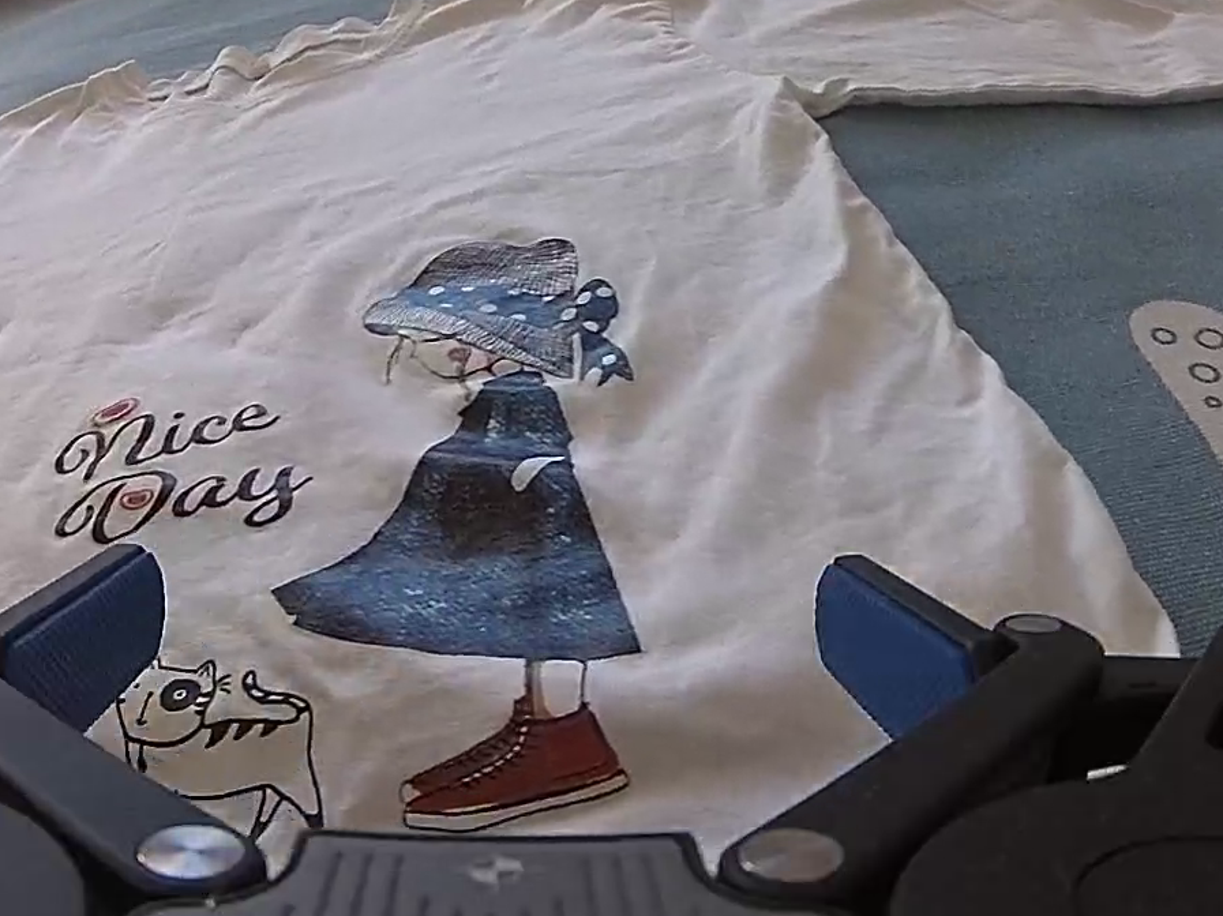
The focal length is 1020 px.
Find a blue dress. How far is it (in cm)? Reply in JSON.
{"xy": [479, 566], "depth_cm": 21.2}
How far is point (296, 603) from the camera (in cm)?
20.8
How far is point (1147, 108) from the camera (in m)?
0.311
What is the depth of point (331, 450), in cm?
24.7
